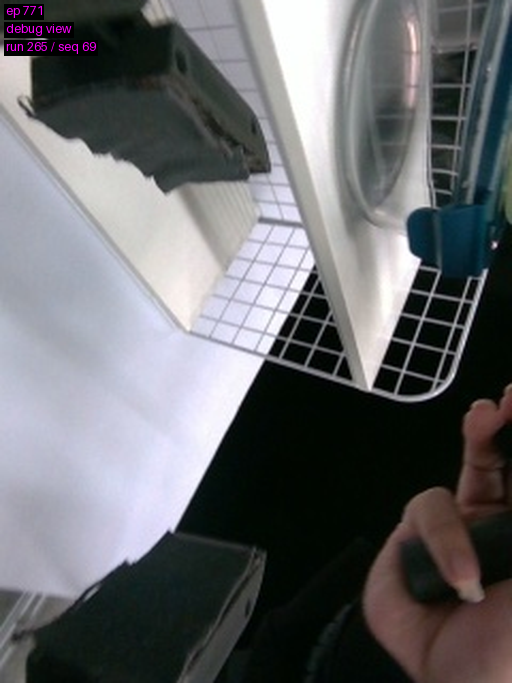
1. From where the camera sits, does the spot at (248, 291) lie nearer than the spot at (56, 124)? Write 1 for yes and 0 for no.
0
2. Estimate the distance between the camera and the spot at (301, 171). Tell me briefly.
Roughly 19.0 centimeters.
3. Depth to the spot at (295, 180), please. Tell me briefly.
Maybe 19.5 centimeters.
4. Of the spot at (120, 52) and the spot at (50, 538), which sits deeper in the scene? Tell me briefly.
The spot at (50, 538) is the more distant one.
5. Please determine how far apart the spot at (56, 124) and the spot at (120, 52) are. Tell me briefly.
About 1.8 centimeters apart.
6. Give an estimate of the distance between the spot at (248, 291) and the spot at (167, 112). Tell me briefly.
approx 48.0 centimeters
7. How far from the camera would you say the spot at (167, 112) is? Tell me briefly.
About 6.8 centimeters from the camera.
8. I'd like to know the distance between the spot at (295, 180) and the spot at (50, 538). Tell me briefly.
That's roughly 35.8 centimeters.
